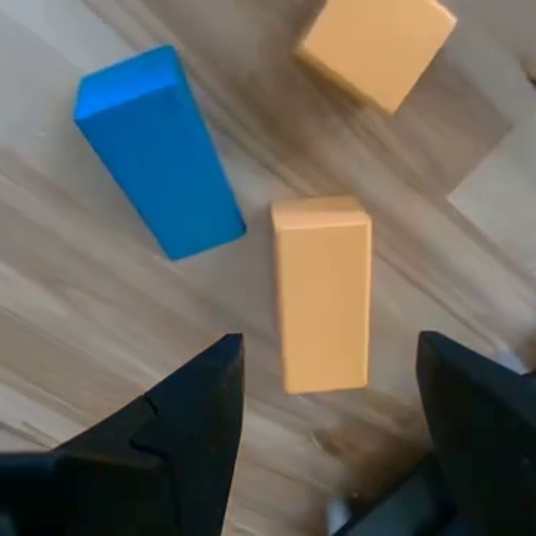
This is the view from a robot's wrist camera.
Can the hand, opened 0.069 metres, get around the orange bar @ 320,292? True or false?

true

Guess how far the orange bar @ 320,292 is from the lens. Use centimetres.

15 centimetres or so.

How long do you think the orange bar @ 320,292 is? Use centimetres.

Best guess, 7 centimetres.

